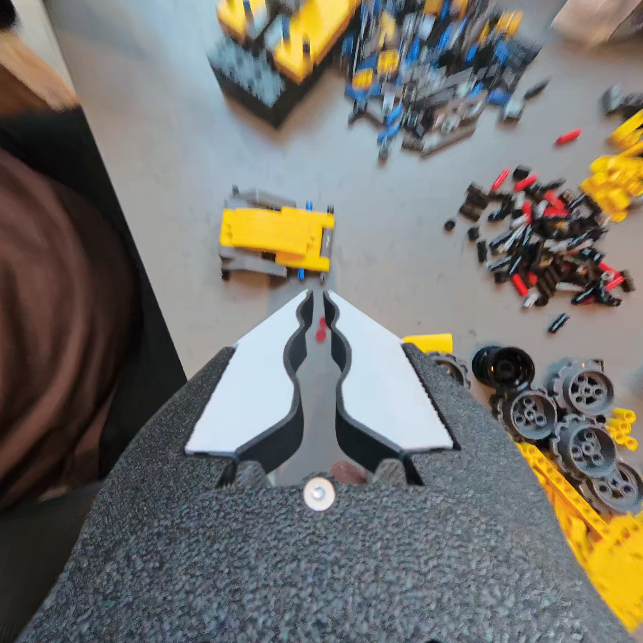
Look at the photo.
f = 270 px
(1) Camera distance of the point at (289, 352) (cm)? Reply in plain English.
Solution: The point at (289, 352) lies at roughly 9.4 centimetres from the camera.
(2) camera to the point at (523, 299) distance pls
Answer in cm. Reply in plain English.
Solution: Relative to the camera, the point at (523, 299) sits at a depth of 19.9 centimetres.
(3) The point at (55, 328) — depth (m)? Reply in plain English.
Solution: Seen from the camera, the point at (55, 328) lies at a depth of 0.236 metres.
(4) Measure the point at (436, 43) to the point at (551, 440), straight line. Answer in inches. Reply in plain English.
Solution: The 3D distance between the point at (436, 43) and the point at (551, 440) comes to 11.6 inches.
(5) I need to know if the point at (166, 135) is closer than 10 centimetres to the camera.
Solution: Nope
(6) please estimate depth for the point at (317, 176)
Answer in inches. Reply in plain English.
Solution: The depth of the point at (317, 176) is 8.2 inches.
